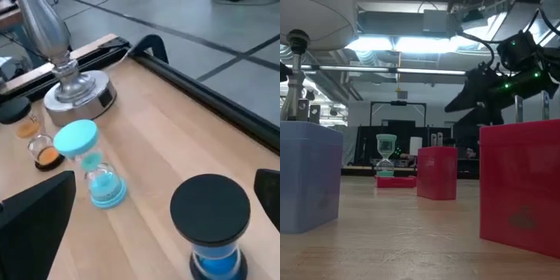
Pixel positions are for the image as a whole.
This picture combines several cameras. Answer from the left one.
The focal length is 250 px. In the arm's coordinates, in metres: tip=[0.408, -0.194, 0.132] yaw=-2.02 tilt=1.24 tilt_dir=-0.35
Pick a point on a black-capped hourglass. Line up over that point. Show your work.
Black-capped hourglass: pixel (212, 205)
Going straight down, the gripper lands at: (188, 237)
Gap right in the picture ≈ 0.016 m
Gap up in the picture ≈ 0.017 m
Picture right, in the arm's axes = (cos(yaw), sin(yaw)) = (cos(-2.02), sin(-2.02)) = (-0.434, -0.901)
Picture up, in the arm's axes = (-sin(yaw), cos(yaw)) = (0.901, -0.434)
Move = gap right × picture right + gap up × picture up = 0.016 × (-0.434, -0.901) + 0.017 × (0.901, -0.434) = (0.008, -0.022) m
Goal = tip + move = (0.408, -0.194) + (0.008, -0.022) = (0.416, -0.216) m
Length of the move = √(0.008² + (-0.022)²) = 0.023 m
Lined up before the move (within 0.02 m)? 0.023 ≥ 0.02, so no
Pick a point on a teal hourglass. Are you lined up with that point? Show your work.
Teal hourglass: pixel (92, 165)
Going straight down, the gripper lands at: (188, 237)
Gap right in the picture ≈ -0.091 m
Gap up in the picture ≈ 0.110 m
Picture right, in the arm's axes = (cos(yaw), sin(yaw)) = (cos(-2.02), sin(-2.02)) = (-0.434, -0.901)
Picture up, in the arm's axes = (-sin(yaw), cos(yaw)) = (0.901, -0.434)
Move = gap right × picture right + gap up × picture up = -0.091 × (-0.434, -0.901) + 0.110 × (0.901, -0.434) = (0.139, 0.034) m
Goal = tip + move = (0.408, -0.194) + (0.139, 0.034) = (0.547, -0.160) m
Length of the move = √(0.139² + 0.034²) = 0.143 m
Lined up (within 0.02 m)? 0.143 ≥ 0.02, so no
